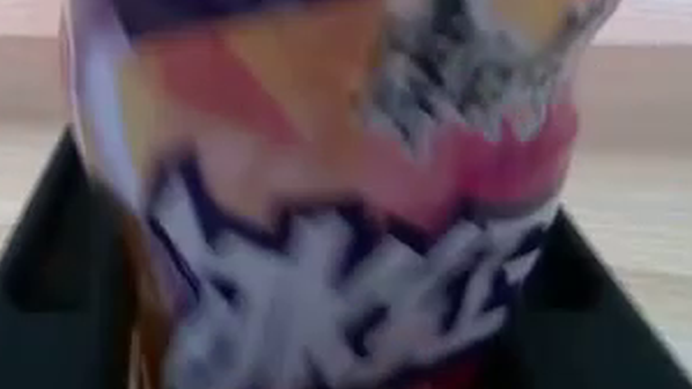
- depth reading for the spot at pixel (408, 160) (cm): 7
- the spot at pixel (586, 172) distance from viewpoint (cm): 34
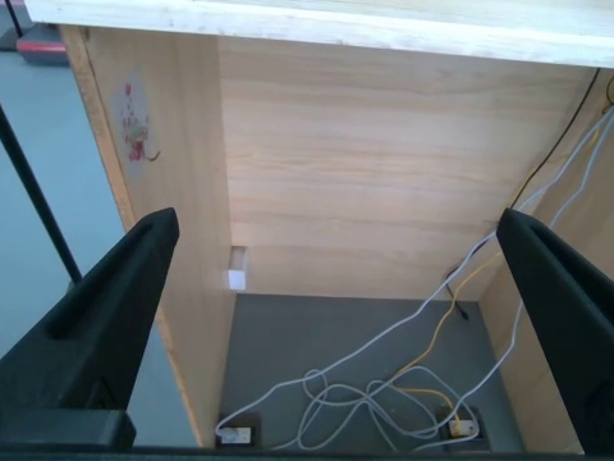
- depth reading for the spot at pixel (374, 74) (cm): 82
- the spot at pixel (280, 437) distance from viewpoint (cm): 103
